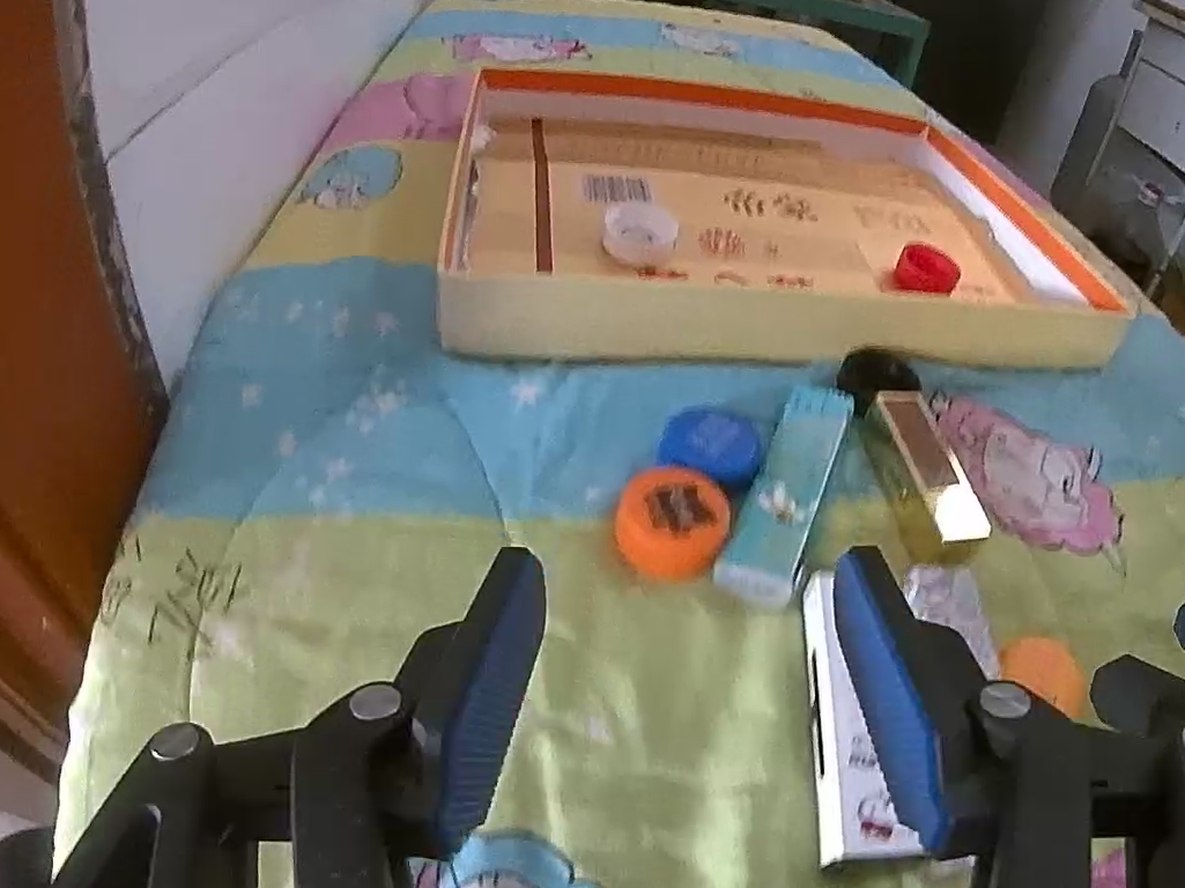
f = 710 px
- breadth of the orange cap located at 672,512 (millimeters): 30
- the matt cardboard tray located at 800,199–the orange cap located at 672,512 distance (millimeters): 222
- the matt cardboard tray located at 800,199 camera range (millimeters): 355
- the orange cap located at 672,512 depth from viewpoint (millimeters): 183
